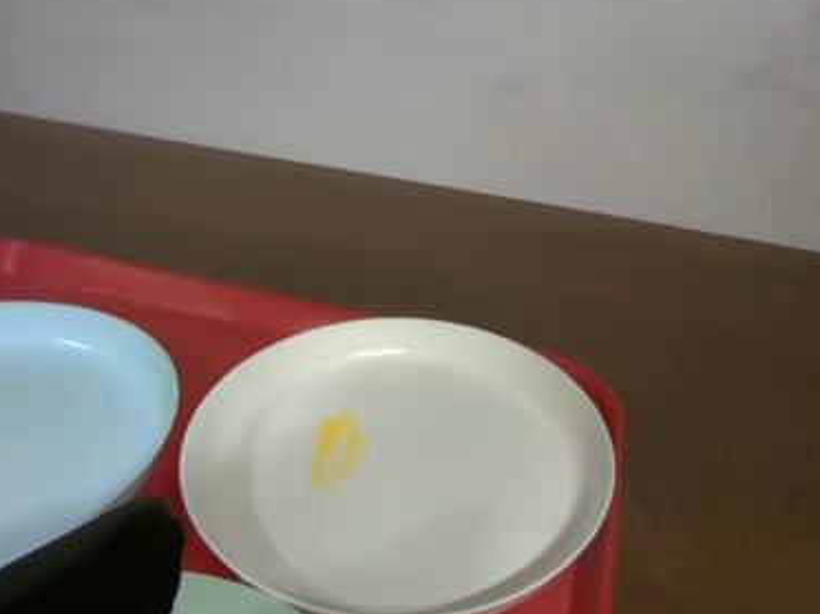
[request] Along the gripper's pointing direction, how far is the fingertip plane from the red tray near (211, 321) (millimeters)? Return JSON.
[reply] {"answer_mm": 291}
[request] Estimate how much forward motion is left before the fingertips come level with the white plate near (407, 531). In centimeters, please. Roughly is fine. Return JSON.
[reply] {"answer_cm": 16}
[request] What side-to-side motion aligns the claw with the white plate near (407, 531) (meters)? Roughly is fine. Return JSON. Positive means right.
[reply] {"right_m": -0.05}
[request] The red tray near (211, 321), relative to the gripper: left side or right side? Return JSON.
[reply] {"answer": "left"}
